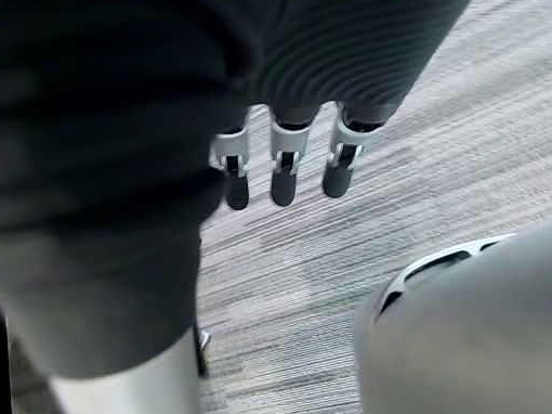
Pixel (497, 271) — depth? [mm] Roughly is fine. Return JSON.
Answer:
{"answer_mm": 134}
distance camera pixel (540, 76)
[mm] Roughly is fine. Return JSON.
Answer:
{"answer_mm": 518}
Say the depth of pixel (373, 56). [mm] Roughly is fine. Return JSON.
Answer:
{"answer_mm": 66}
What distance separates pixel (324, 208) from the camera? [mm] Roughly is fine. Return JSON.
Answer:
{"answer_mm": 600}
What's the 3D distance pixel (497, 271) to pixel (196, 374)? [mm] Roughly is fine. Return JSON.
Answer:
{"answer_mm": 124}
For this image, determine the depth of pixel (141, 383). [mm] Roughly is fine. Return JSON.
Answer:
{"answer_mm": 57}
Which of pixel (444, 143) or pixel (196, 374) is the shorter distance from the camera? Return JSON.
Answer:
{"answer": "pixel (196, 374)"}
